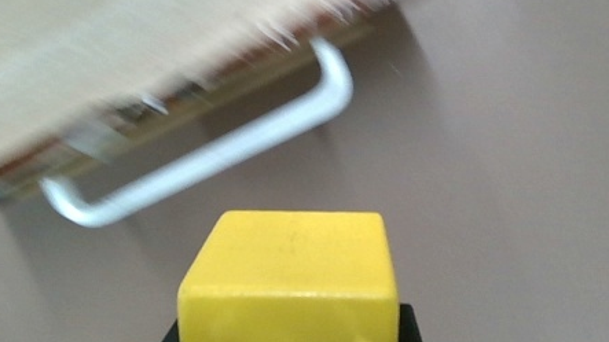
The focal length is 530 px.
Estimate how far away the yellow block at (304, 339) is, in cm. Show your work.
Real span ~ 4.8 cm
Edges: (180, 339), (396, 339)
Apparent span = 396 - 180 = 216 px
Distance from the camera = focal length * real span / apparent span = 530 * 4.8 / 216 = 11.8 cm
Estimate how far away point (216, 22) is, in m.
0.295
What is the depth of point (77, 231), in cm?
42.6
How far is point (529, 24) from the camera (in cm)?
40.1
